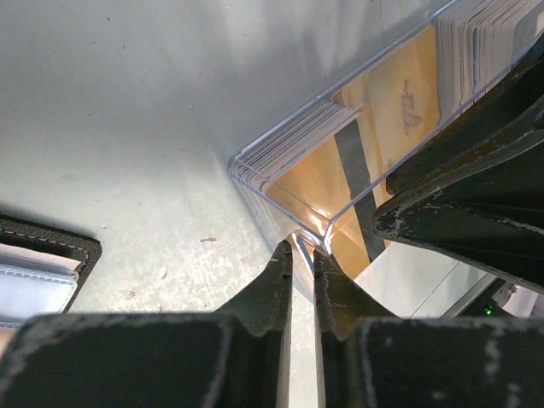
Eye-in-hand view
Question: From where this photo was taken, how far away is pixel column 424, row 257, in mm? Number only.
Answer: 302

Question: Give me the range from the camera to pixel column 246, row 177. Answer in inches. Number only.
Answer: 5.6

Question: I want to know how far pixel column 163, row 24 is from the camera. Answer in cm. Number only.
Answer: 11.9

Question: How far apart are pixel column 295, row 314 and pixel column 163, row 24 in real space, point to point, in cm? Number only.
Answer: 17.0

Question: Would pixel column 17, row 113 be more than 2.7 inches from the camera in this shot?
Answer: Yes

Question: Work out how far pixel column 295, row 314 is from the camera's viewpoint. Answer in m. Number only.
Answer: 0.224

